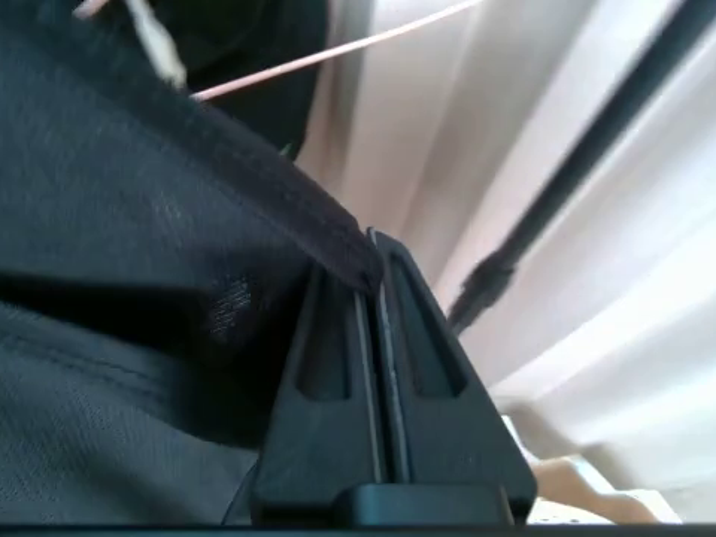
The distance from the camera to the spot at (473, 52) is 22.4 inches.
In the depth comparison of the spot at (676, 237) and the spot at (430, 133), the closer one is the spot at (676, 237).
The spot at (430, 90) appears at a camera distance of 25.0 inches.
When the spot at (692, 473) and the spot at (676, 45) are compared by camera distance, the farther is the spot at (692, 473).
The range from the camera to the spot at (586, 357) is 34.3 inches.
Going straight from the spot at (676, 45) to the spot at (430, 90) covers 16.3 inches.
